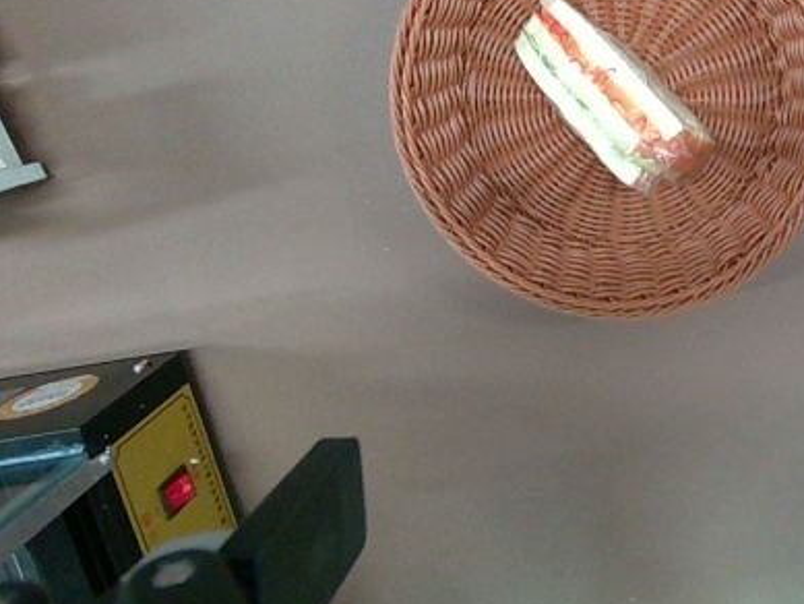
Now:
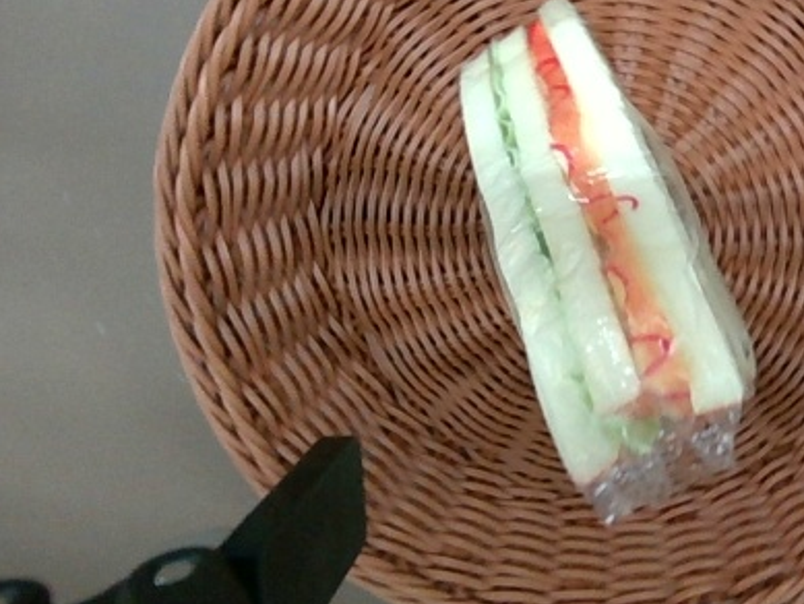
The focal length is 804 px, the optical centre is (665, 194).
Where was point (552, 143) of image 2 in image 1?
[570, 59]
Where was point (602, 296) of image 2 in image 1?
[613, 112]
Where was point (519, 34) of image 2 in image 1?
[535, 16]
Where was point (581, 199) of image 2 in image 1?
[591, 78]
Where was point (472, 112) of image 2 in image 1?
[528, 62]
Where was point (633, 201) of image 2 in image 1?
[613, 69]
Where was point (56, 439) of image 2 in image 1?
[386, 313]
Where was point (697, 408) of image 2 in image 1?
[666, 140]
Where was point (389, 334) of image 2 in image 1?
[529, 194]
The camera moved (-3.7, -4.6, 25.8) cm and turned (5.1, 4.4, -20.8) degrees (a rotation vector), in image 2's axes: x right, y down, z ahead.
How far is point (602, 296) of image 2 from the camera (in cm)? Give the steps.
Match in image 1: (613, 112)
Lens distortion: small
With the camera's turn undone = (613, 112) rotated by (-5.1, -4.4, 20.8) degrees = (572, 158)
Disparity in y = 158 - 296 = -138 px
Pixels from centre = 158 - 194 = -36 px
Depth = (focal length * move down - pixels from centre * move ahead) / disparity = (804 * (-4.6) - (-36) * 25.8) / (-138) = (-3698.4 - (-928.8)) / (-138) = -2769.6 / (-138) = 20.1 cm
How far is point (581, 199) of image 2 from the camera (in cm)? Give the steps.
Match in image 1: (591, 78)
Lens distortion: small
With the camera's turn undone = (591, 78) rotated by (-5.1, -4.4, 20.8) degrees = (564, 118)
Disparity in y = 118 - 199 = -81 px
Pixels from centre = 118 - 194 = -76 px
Depth = (focal length * move down - pixels from centre * move ahead) / disparity = (804 * (-4.6) - (-76) * 25.8) / (-81) = (-3698.4 - (-1960.8)) / (-81) = -1737.6 / (-81) = 21.5 cm
